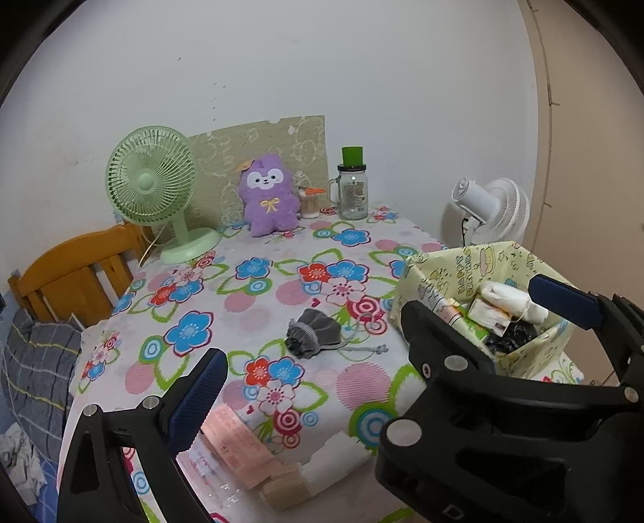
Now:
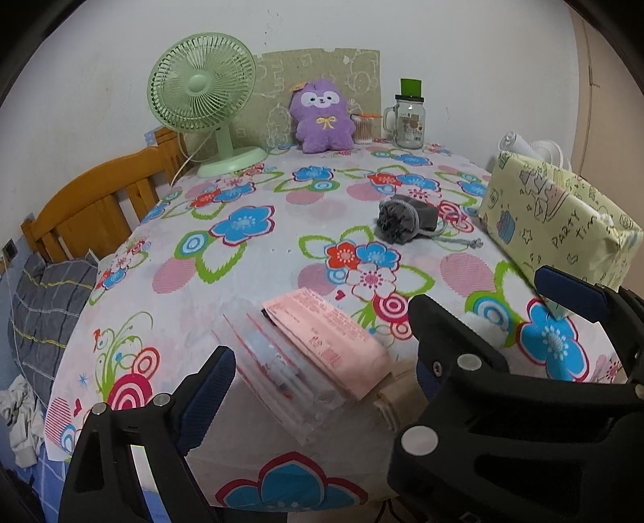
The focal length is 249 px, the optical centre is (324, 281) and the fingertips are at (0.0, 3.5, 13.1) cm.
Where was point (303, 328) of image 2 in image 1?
[217, 440]
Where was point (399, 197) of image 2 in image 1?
[308, 313]
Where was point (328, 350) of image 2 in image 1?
[231, 456]
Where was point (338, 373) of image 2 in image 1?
[236, 472]
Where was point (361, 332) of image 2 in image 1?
[257, 444]
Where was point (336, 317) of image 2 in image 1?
[242, 431]
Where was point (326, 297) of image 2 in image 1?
[240, 411]
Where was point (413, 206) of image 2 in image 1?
[314, 328]
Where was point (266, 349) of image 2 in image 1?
[194, 452]
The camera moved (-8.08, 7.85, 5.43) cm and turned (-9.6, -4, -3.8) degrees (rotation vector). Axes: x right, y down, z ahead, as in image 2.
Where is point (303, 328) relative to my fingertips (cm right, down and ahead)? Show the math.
Same point in image 1: (217, 440)
Lens distortion: too large to triangulate
Depth by eye ≈ 15.4 cm
Right of the camera = (x - centre x) * depth / focal length = (303 - 324) * 15.4 / 249 = -1.3 cm
Down from the camera = (y - centre y) * depth / focal length = (328 - 281) * 15.4 / 249 = 2.9 cm
From the fingertips = (right, down, depth) - fingertips = (-1.3, 2.9, 15.4) - (0.0, 3.5, 13.1) = (-1.3, -0.6, 2.3) cm
Between the fingers? no
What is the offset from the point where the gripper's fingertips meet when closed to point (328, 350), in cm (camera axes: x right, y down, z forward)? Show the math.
Same point in image 1: (231, 456)
Lens distortion: too large to triangulate
Depth by eye ≈ 14.2 cm
Right of the camera ≈ 0.2 cm
Down from the camera ≈ 4.1 cm
From the fingertips = (right, down, depth) - fingertips = (0.2, 4.1, 14.2) - (0.0, 3.5, 13.1) = (0.2, 0.6, 1.1) cm
Between the fingers? maybe
